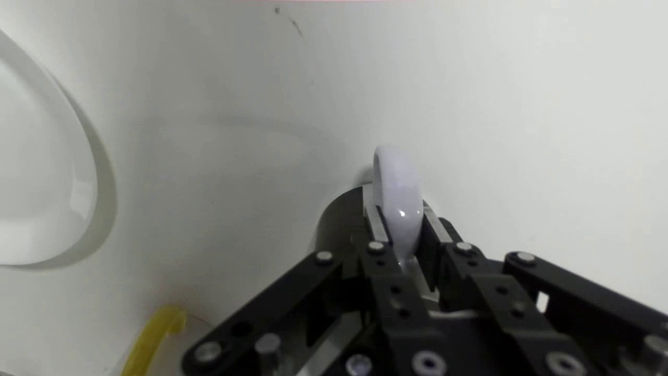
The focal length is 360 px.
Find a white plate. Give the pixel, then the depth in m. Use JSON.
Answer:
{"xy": [41, 156], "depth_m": 0.235}

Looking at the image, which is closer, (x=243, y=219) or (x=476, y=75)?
(x=476, y=75)

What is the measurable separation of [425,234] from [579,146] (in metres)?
0.139

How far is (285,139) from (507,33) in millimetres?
138

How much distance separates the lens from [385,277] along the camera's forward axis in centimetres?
10.1

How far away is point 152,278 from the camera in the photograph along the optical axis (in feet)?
0.939

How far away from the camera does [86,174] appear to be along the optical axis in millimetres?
231

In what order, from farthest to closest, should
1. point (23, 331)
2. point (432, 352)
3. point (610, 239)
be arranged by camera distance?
point (23, 331), point (610, 239), point (432, 352)

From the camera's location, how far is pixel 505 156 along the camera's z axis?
0.735ft

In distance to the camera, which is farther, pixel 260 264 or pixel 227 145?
pixel 260 264

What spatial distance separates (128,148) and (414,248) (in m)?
0.192

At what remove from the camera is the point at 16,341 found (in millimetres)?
330

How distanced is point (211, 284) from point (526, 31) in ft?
0.898

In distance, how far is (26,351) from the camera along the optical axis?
337 millimetres

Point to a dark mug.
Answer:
(337, 221)

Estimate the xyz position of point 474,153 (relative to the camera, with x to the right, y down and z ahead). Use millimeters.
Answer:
(91, -22, 224)

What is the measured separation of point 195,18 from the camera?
0.640 ft

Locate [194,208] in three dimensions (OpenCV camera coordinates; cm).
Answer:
(-9.5, 1.4, 25.2)

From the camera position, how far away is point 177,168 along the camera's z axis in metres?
0.239
